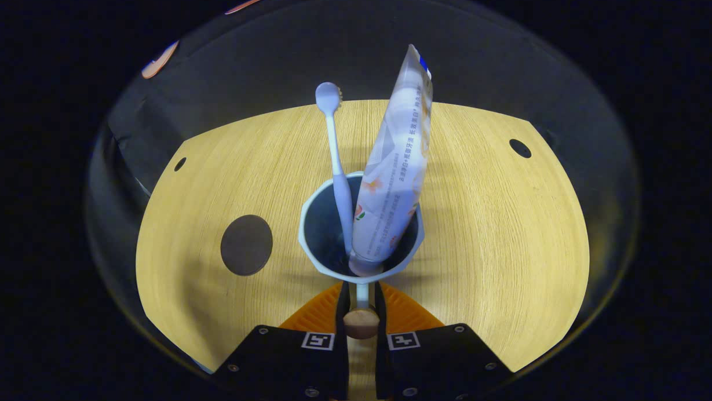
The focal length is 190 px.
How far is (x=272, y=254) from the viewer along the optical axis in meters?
0.198

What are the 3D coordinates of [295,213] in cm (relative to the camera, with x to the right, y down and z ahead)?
(-7.3, 1.7, 22.5)

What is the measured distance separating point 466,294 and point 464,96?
1.345 feet

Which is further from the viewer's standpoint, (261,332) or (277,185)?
(277,185)

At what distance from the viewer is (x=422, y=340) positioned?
0.057 meters

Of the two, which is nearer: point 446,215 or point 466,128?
point 446,215

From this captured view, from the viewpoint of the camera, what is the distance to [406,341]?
0.058 metres

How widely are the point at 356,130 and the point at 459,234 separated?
9.11 inches

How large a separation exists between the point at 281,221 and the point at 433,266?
183mm

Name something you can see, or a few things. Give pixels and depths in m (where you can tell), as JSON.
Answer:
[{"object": "dark round coaster", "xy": [246, 245], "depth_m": 0.207}, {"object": "pale green cup", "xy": [316, 246]}, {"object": "wooden desktop", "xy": [496, 235], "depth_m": 0.182}, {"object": "white toothpaste tube", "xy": [401, 159]}, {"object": "white toothbrush", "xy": [334, 159]}]

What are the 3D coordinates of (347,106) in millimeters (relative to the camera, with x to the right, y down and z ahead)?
(-16, -214, 339)

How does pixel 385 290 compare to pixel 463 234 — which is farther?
pixel 463 234

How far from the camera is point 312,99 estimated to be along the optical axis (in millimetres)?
356

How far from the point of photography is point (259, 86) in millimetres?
309

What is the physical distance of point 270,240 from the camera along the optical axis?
0.208 metres

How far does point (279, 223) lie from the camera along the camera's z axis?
218 millimetres

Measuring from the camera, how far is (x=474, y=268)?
16.5cm

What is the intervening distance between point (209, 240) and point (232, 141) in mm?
249
